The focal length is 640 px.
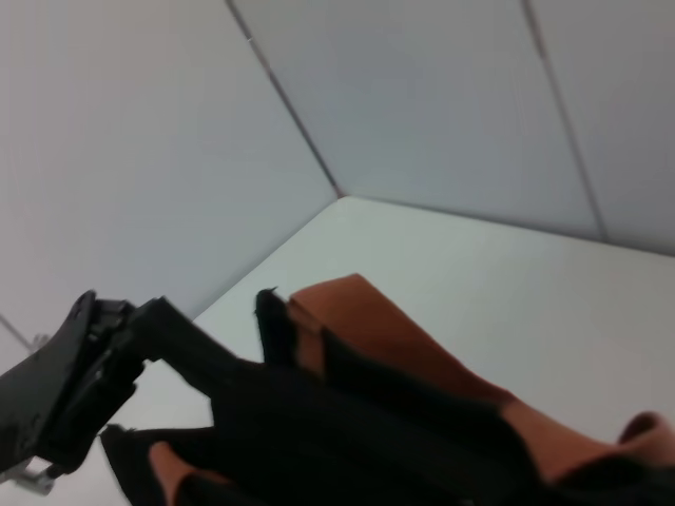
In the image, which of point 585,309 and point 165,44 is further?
point 165,44

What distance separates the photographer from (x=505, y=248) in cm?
58.2

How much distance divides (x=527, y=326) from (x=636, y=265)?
93mm

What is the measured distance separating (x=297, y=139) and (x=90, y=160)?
25.7 cm

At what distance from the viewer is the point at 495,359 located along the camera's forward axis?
477 millimetres

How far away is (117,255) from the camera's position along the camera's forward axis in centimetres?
74.5

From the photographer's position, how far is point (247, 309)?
0.730m

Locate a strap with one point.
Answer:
(390, 337)

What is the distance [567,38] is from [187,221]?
500 mm

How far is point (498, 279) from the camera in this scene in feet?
1.807

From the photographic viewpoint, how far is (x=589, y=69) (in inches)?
16.96

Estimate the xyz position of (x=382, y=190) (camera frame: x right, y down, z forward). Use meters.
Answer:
(0.046, -0.078, 0.773)

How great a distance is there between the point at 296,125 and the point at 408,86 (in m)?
0.258

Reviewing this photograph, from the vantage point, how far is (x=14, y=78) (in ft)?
2.134

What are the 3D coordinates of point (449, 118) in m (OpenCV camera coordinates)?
(0.095, -0.123, 0.580)

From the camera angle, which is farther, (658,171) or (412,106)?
(412,106)

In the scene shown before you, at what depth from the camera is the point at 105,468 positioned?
626 millimetres

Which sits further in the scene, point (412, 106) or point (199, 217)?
point (199, 217)
